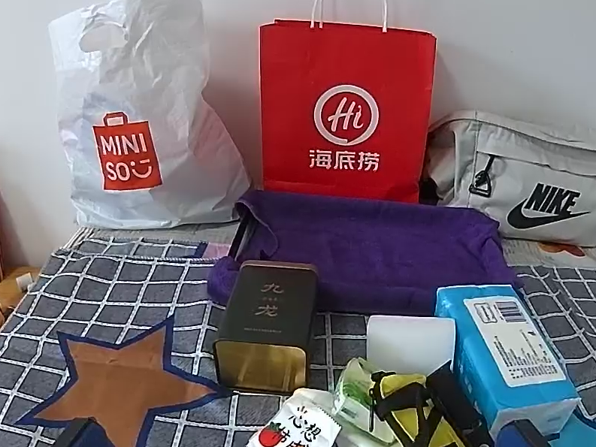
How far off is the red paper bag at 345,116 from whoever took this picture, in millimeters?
Somewhere near 578 millimeters.
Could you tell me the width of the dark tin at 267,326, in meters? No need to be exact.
Best guess: 0.08 meters.
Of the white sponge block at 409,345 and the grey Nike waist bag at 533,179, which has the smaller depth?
That's the white sponge block.
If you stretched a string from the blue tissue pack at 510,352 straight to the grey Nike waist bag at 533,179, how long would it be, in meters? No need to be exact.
Around 0.34 meters.
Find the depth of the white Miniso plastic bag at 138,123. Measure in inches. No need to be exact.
20 inches.
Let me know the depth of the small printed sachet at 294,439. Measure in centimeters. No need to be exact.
34 centimeters from the camera.
